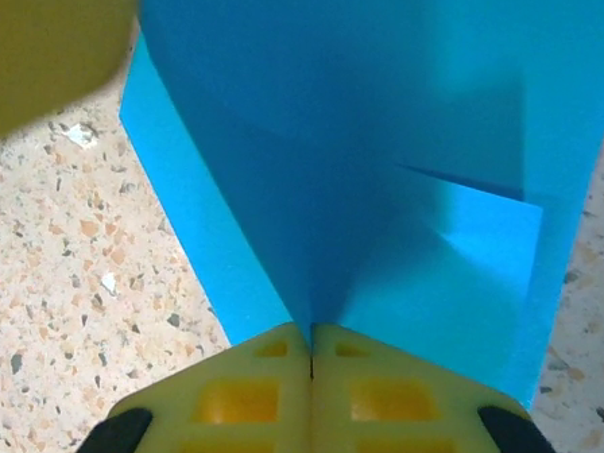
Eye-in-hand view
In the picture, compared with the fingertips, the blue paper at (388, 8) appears higher.
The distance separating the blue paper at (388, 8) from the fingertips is 6.3 cm.
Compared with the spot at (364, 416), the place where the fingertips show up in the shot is higher.
